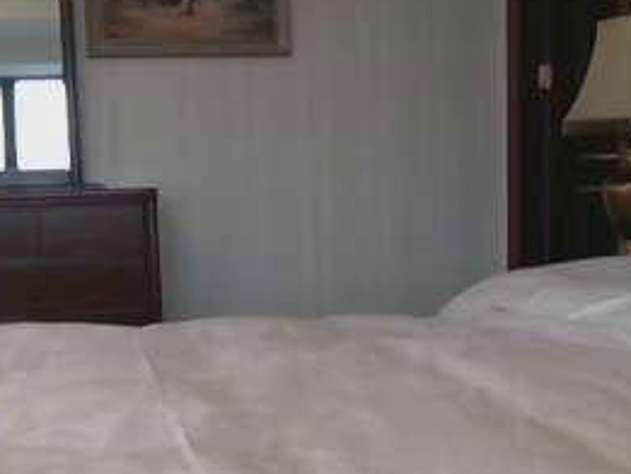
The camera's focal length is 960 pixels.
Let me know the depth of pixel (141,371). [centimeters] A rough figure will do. 124 cm
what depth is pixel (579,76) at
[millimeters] 4004 mm
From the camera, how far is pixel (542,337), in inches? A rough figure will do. 60 in
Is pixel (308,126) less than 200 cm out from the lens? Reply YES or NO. NO
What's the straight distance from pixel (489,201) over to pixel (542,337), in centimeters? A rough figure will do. 269 cm
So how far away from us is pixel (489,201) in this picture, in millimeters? 4171 mm
